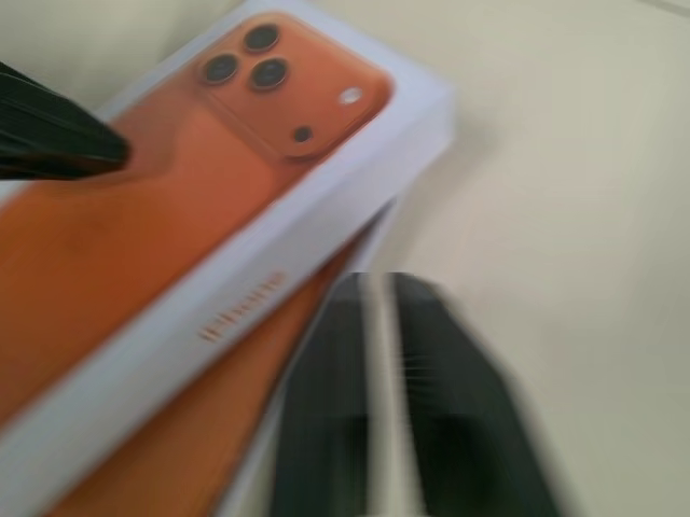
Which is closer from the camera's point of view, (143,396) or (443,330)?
(443,330)

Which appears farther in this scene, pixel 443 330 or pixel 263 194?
pixel 263 194

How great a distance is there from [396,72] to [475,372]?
0.092m

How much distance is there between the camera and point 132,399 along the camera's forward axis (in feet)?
0.347

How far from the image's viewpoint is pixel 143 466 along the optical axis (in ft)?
0.367

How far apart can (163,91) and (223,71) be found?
0.026m

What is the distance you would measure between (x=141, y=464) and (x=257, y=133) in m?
0.096

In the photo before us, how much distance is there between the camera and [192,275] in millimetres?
105

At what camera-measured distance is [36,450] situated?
0.101 meters

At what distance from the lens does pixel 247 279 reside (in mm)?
105

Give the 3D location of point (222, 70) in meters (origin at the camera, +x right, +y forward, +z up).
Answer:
(-0.038, 0.137, 0.061)

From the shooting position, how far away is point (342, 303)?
0.271 ft

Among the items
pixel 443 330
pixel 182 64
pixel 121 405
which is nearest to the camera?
pixel 443 330

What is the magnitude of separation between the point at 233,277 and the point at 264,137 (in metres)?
0.044

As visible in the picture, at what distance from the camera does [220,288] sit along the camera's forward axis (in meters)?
0.102

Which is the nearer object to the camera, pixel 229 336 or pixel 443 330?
pixel 443 330

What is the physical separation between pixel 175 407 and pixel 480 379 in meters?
0.084

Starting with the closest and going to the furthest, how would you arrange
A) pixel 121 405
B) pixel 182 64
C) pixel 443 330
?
pixel 443 330 < pixel 121 405 < pixel 182 64

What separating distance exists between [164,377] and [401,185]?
8.4cm

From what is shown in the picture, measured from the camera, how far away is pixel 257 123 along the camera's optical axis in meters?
0.124

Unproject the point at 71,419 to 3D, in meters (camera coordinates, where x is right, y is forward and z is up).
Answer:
(-0.063, 0.099, -0.038)

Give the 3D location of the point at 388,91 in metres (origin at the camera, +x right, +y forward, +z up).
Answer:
(0.014, 0.121, 0.048)

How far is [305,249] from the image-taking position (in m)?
0.112
